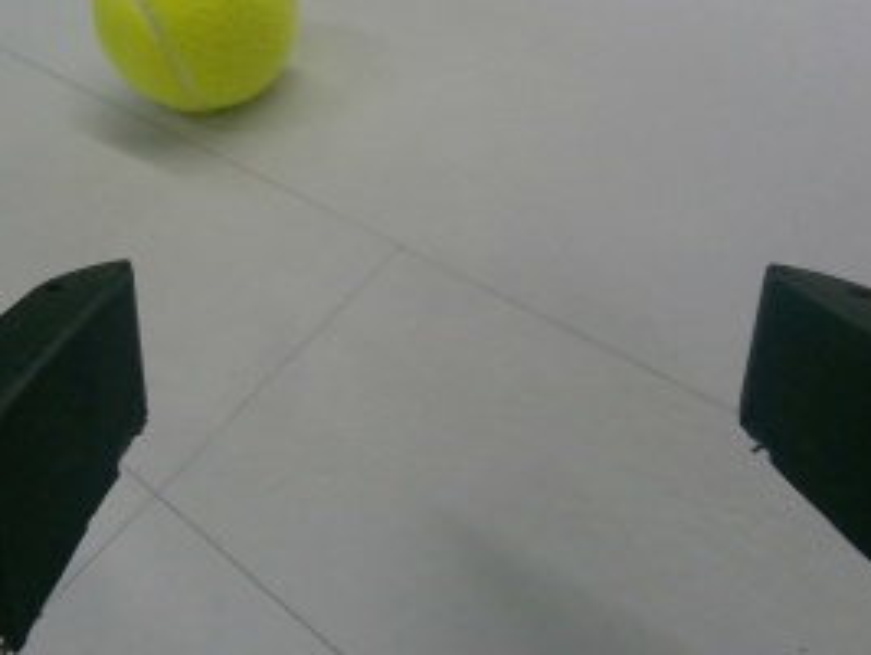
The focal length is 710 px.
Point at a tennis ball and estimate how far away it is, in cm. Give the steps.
Pixel: (194, 4)
Opposite edges: (96, 6), (296, 6)
Size in the image = 296 - 96 = 200 px
Actual size ≈ 6.2 cm
Distance = focal length · actual size / size in the image = 710 · 6.2 / 200 = 22.0 cm
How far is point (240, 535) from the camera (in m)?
0.152
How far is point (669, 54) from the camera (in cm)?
26.0
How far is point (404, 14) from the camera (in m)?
0.292
